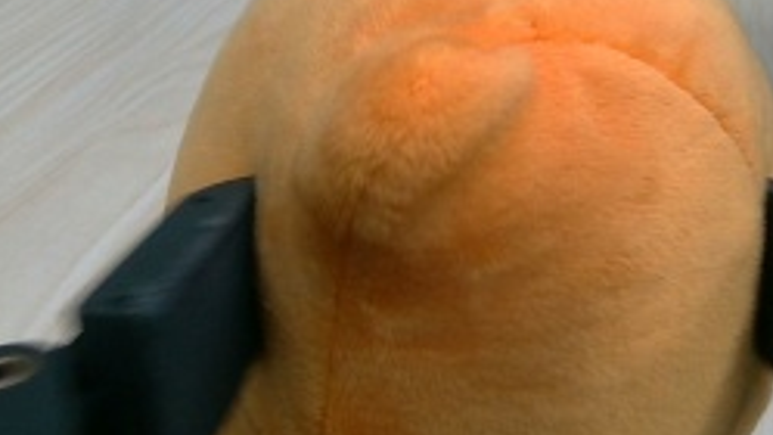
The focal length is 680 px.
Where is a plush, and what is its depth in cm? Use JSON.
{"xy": [485, 237], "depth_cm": 7.0}
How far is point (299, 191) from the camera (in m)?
0.075
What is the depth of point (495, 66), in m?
0.072
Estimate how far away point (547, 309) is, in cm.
7.2
